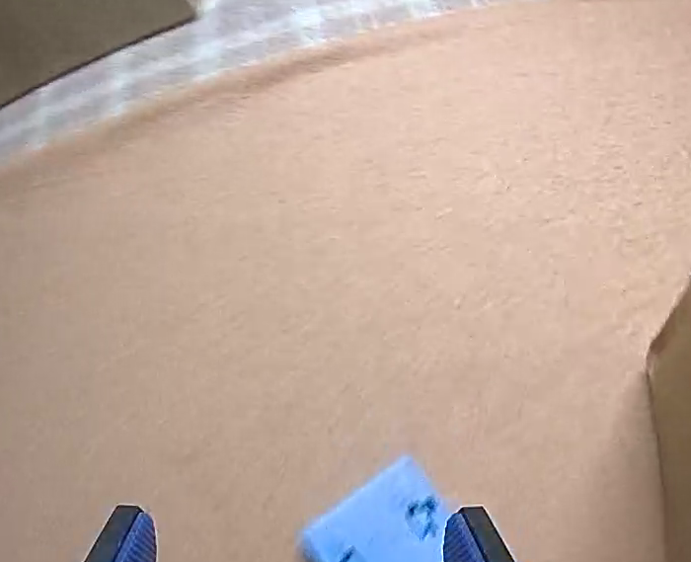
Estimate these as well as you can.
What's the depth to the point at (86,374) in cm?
About 20.4 centimetres.
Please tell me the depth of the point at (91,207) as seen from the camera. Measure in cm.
About 23.9 centimetres.
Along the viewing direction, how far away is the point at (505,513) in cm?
About 14.9 centimetres.
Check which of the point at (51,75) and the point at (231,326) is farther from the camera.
The point at (51,75).
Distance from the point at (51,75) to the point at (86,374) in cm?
About 18.9 centimetres.
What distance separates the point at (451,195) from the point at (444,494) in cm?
About 9.4 centimetres.
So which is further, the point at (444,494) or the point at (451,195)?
The point at (451,195).
